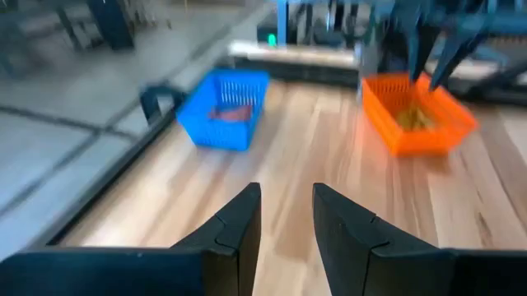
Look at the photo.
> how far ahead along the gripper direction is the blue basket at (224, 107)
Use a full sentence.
The approach depth from the fingertips to the blue basket at (224, 107) is about 40.6 cm.
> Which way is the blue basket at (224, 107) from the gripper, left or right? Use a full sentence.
From the hand's current position, the blue basket at (224, 107) is to the left.
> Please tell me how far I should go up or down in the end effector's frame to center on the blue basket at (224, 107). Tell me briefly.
You'd move 4.1 cm down.
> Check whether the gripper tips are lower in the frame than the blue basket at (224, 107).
Yes.
